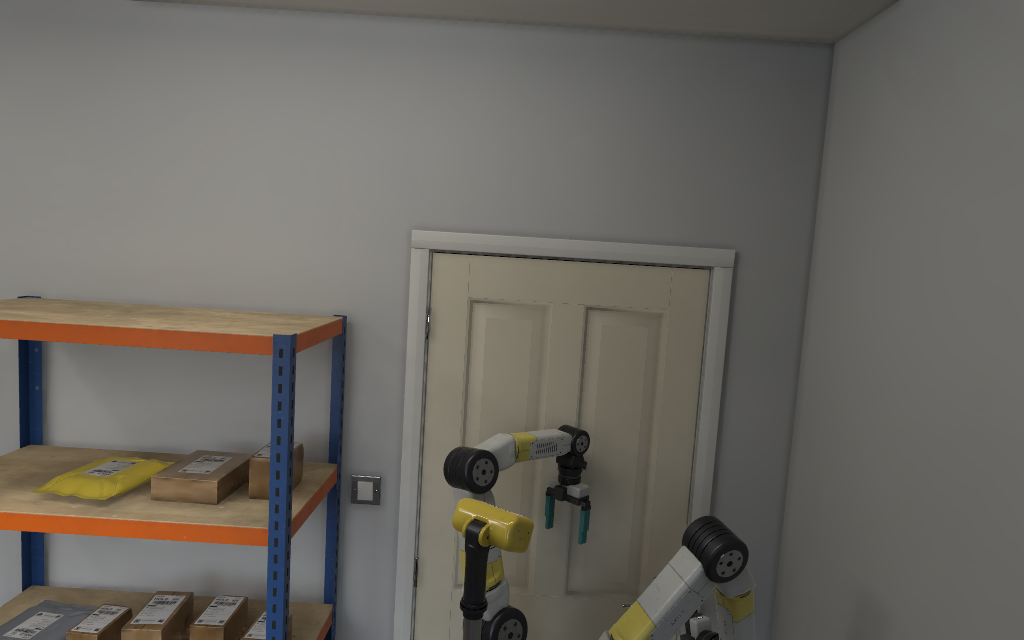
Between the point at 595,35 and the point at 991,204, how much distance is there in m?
1.041

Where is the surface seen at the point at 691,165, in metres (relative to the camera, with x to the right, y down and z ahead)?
(0.496, -0.427, 1.776)

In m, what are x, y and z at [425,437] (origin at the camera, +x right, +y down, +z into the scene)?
(-0.250, 0.340, 1.861)

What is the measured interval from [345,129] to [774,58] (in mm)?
1188

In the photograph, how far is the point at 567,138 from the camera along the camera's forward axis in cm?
177.1

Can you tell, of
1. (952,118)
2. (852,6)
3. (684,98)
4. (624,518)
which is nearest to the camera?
(952,118)

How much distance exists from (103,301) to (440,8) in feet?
4.082

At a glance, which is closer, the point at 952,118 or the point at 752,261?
the point at 952,118

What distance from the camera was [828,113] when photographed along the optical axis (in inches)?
69.00

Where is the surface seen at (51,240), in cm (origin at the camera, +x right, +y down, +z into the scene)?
(-129.8, -22.4, 181.1)

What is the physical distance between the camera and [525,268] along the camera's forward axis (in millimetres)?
1810

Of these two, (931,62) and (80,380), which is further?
(80,380)

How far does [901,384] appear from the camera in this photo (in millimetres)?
1351

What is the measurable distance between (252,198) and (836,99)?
1611 mm

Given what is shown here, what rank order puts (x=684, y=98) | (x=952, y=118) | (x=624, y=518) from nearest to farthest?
1. (x=952, y=118)
2. (x=684, y=98)
3. (x=624, y=518)

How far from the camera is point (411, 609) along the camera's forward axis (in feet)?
6.235

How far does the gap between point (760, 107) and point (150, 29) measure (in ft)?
5.508

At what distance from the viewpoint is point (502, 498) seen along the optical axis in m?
1.881

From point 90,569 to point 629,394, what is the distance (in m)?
1.674

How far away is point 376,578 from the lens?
190.2cm

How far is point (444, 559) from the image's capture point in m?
1.897

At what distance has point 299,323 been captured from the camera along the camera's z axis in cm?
159.4

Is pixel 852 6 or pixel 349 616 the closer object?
pixel 852 6
